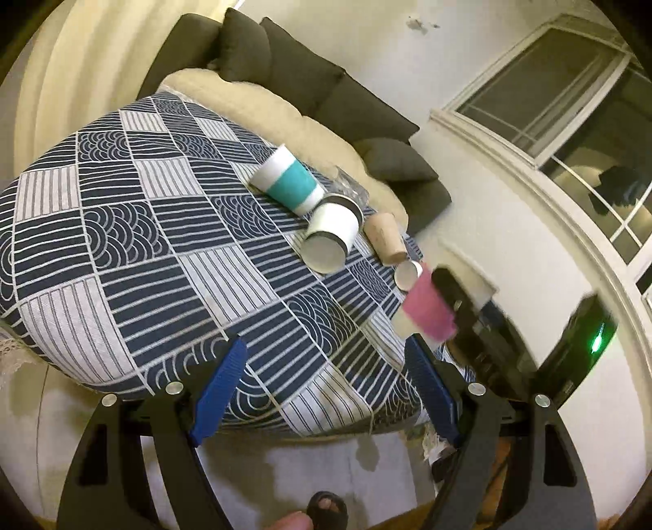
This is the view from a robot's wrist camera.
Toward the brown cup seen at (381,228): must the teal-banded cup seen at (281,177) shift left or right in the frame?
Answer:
right
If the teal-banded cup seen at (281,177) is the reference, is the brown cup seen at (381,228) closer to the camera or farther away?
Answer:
farther
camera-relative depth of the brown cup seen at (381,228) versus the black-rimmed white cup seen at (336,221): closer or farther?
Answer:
farther
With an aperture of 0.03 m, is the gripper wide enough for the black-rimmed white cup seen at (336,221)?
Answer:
Nope
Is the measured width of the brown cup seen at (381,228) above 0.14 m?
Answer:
Nope
